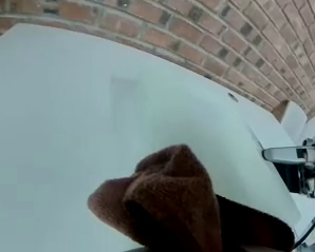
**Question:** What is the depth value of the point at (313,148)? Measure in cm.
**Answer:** The point at (313,148) sits about 21 centimetres away.

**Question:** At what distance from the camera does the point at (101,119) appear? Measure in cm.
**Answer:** I'd say 24 centimetres.

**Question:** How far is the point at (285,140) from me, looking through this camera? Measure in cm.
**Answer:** 63 centimetres or so.

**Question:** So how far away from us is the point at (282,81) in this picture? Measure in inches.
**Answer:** The point at (282,81) sits about 28 inches away.

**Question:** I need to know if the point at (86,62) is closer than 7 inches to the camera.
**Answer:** no

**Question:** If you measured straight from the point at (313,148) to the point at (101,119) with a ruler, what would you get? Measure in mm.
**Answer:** approx 372 millimetres

